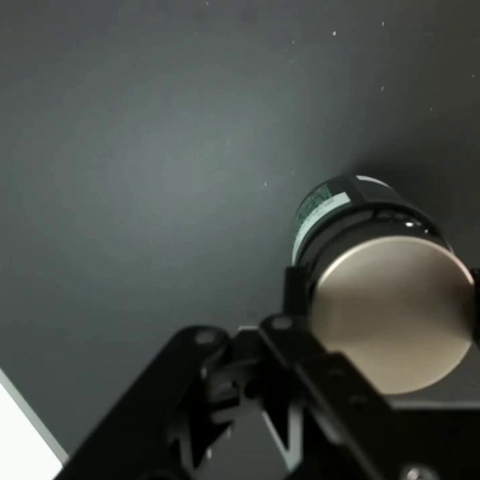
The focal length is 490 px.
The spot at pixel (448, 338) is eighteen centimetres above the work surface.
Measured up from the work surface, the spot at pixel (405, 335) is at eighteen centimetres.
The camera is thirty-three centimetres above the work surface.
